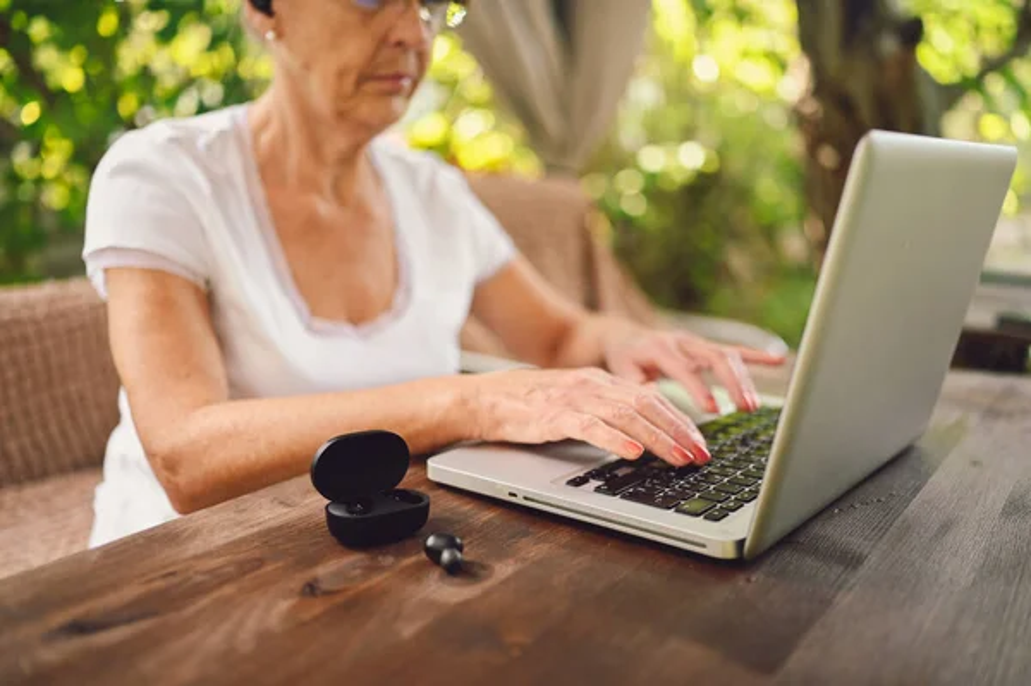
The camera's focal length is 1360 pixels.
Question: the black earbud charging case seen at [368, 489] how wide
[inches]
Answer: 2.3 inches

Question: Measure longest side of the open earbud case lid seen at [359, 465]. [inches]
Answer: 2.5 inches

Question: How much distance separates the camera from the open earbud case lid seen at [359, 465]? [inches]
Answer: 33.0 inches

